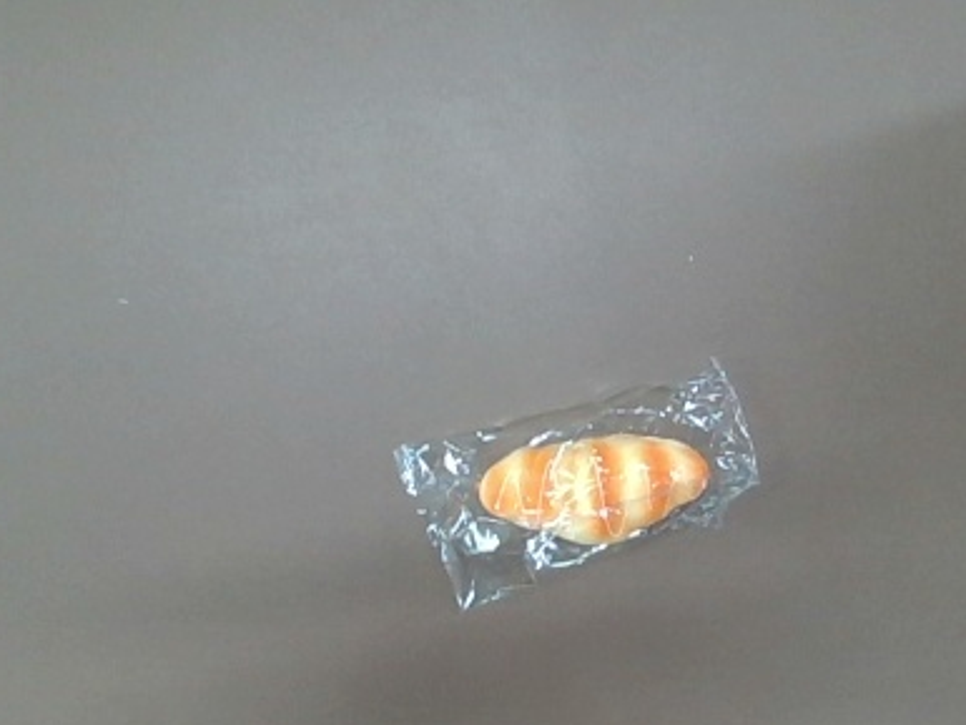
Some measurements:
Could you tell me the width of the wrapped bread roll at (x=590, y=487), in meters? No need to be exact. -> Around 0.06 meters
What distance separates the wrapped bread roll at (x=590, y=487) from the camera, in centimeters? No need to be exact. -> Around 56 centimeters
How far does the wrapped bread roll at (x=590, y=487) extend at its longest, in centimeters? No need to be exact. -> Around 13 centimeters
